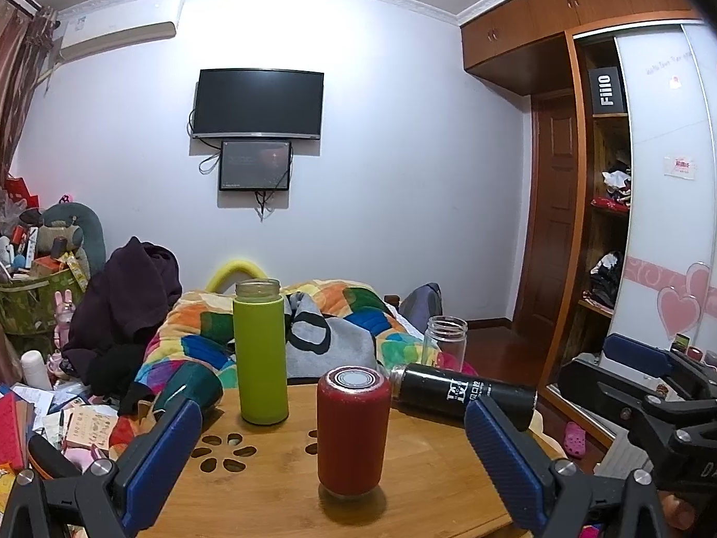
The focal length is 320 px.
**What depth would a depth sensor at the camera report for the round wooden table seen at x=282, y=524 (cm)? Reply in plain English.**
The round wooden table seen at x=282, y=524 is at a depth of 24.0 centimetres.

**Measure how far the green bottle seen at x=260, y=352 and the dark teal cup seen at x=189, y=386 are from each other. Use cm. Reply in plain English.**
The green bottle seen at x=260, y=352 and the dark teal cup seen at x=189, y=386 are 10.5 centimetres apart.

**How much jaw opening does the green bottle seen at x=260, y=352 require (cm)? Reply in plain English.**
The width of the green bottle seen at x=260, y=352 is 6.2 centimetres.

**Which of the red cup seen at x=353, y=433 and the colourful quilt seen at x=358, y=299 is at the front, depth-wise? Reply in plain English.**
Of the red cup seen at x=353, y=433 and the colourful quilt seen at x=358, y=299, the camera is closer to the red cup.

**Would you mind estimating how wide the red cup seen at x=353, y=433 is (cm)? Reply in plain English.**
The span of the red cup seen at x=353, y=433 from edge to edge is 5.9 centimetres.

